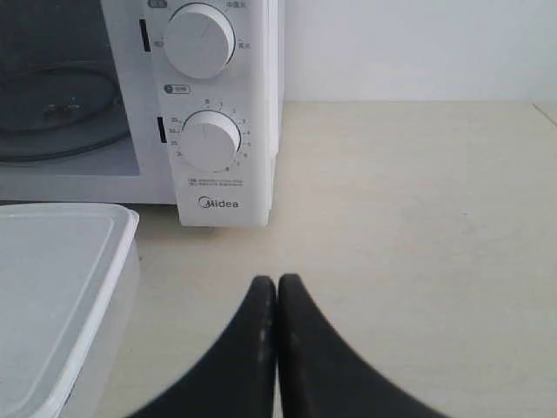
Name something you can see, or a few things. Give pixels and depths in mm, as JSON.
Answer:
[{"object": "container", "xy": [53, 287], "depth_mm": 284}]

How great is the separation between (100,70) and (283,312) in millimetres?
597

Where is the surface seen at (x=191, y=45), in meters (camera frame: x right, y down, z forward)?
(-0.056, -0.096, 0.286)

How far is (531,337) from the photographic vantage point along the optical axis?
1.041 feet

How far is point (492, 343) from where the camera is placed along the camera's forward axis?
12.33 inches

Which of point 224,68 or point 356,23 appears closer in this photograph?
point 224,68

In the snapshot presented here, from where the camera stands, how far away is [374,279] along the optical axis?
0.367 meters

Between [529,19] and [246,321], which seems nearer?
[246,321]

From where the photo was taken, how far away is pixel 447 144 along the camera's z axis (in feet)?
1.856

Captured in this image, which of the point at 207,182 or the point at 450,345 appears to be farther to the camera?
the point at 207,182

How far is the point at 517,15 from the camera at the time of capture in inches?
23.26

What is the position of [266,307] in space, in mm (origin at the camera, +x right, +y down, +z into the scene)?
(-2, 26, 96)

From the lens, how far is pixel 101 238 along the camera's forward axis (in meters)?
0.325

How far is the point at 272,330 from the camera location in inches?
3.68

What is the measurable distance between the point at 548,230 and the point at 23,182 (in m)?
0.511

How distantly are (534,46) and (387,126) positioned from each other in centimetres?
23.7

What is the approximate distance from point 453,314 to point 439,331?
22 millimetres

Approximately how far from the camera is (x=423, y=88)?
2.168 ft
